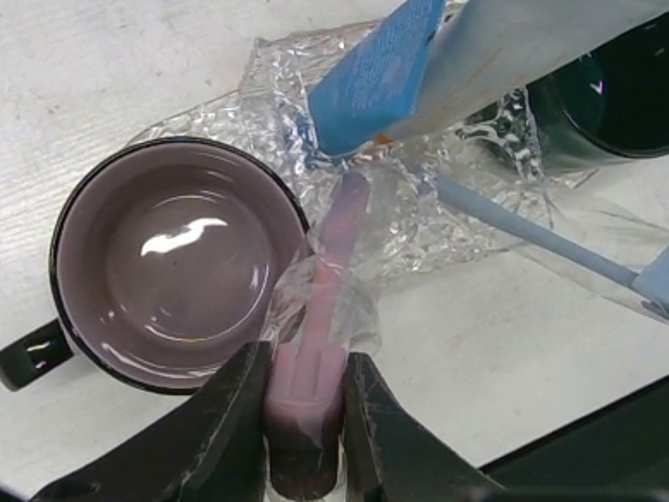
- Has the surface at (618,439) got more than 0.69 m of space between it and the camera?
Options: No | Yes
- No
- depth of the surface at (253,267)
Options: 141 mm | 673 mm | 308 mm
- 308 mm
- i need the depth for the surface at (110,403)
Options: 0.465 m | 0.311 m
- 0.311 m
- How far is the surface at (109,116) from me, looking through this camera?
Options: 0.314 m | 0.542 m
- 0.314 m
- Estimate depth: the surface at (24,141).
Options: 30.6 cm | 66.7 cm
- 30.6 cm
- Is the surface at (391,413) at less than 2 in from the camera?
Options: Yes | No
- No
